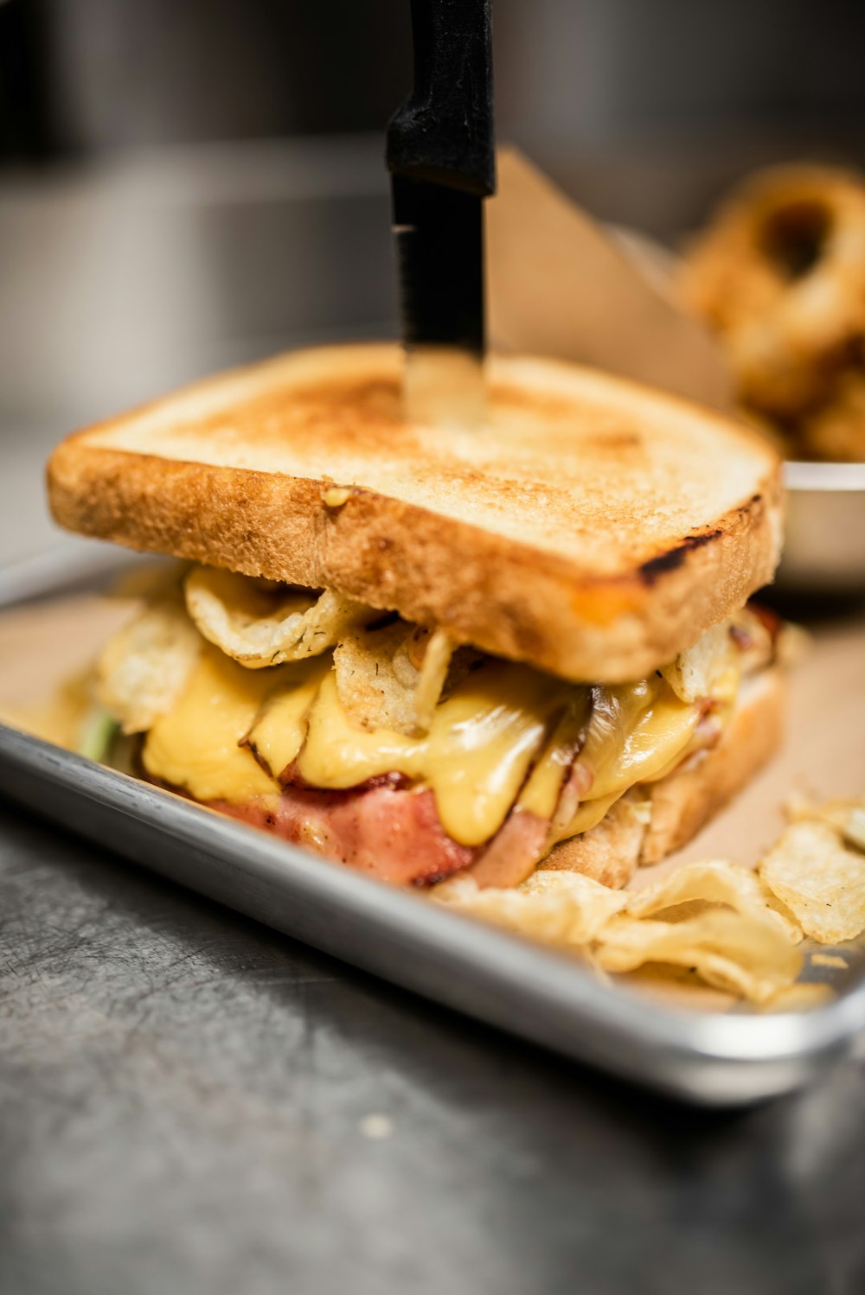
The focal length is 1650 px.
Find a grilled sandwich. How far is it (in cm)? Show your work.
Location: (442, 614)
Opposite edges: (59, 520), (773, 666)
Size in the image = √((773 − 59)² + (666 − 520)²) = 729 px
Actual size ≈ 13.6 cm
Depth = focal length × actual size / size in the image = 1650 × 13.6 / 729 = 30.8 cm
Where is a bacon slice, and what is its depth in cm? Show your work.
Location: (365, 832)
Opposite edges: (210, 803), (477, 852)
Size in the image = √((477 − 210)² + (852 − 803)²) = 271 px
Actual size ≈ 4.8 cm
Depth = focal length × actual size / size in the image = 1650 × 4.8 / 271 = 29.2 cm
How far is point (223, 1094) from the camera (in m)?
0.262
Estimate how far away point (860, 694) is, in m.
0.390
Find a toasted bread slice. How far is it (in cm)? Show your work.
Location: (452, 505)
Opposite edges: (59, 454), (778, 541)
Size in the image = √((778 − 59)² + (541 − 454)²) = 724 px
Actual size ≈ 13.8 cm
Depth = focal length × actual size / size in the image = 1650 × 13.8 / 724 = 31.5 cm
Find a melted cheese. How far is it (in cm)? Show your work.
Location: (450, 759)
Opposite edges: (149, 733), (688, 743)
Size in the image = √((688 − 149)² + (743 − 733)²) = 539 px
Actual size ≈ 9.8 cm
Depth = focal length × actual size / size in the image = 1650 × 9.8 / 539 = 30.0 cm
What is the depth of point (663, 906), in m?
0.285
